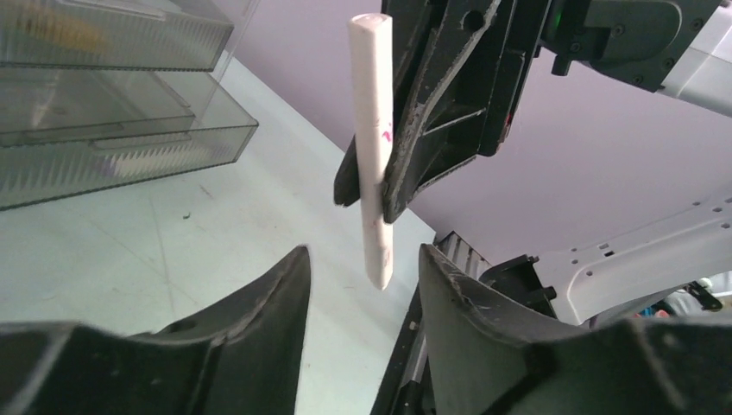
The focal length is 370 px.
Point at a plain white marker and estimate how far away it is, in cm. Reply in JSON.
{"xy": [369, 26], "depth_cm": 10.0}
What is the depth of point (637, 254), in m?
0.335
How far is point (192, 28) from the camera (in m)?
0.301
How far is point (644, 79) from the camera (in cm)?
22.6
